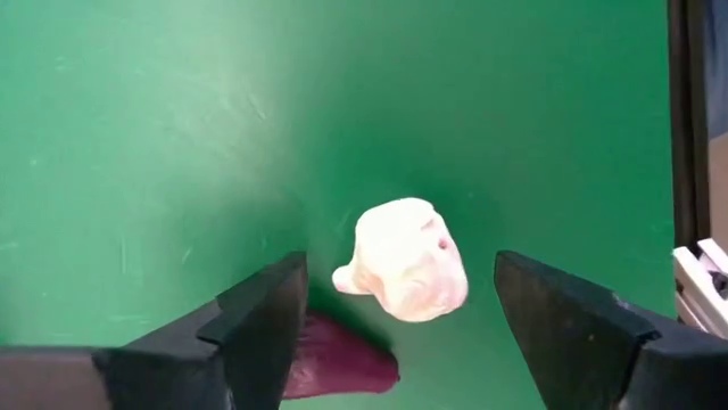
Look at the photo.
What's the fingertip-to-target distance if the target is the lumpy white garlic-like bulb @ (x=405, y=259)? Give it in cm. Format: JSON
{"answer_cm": 1.2}
